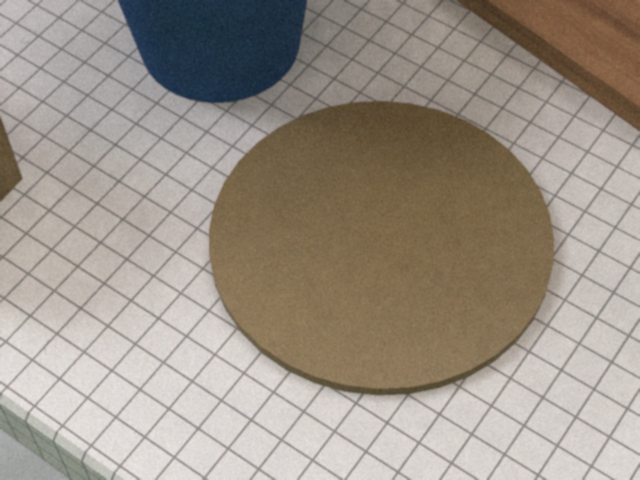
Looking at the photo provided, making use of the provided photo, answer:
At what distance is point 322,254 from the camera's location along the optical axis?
0.348 m

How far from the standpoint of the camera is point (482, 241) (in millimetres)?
350

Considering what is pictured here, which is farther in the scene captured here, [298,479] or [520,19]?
[520,19]

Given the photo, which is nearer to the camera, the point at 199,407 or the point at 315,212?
the point at 199,407

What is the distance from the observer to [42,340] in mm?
339

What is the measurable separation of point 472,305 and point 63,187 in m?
0.125

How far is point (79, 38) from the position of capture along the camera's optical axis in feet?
1.312

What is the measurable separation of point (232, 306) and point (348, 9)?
0.119m

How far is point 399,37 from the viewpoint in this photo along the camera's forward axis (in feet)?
1.308

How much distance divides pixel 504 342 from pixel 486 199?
4.7cm

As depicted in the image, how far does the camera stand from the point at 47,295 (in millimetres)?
347

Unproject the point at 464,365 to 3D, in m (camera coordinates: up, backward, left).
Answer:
(-0.033, -0.329, -0.038)

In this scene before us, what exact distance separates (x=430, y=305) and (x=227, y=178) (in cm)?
7.2

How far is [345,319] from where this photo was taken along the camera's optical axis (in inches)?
13.26

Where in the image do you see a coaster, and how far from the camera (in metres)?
[381, 247], 0.349 metres

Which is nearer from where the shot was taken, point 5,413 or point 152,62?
point 5,413

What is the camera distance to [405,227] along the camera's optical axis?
0.353 metres

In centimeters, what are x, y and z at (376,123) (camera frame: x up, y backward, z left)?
(3.5, -37.4, -1.7)
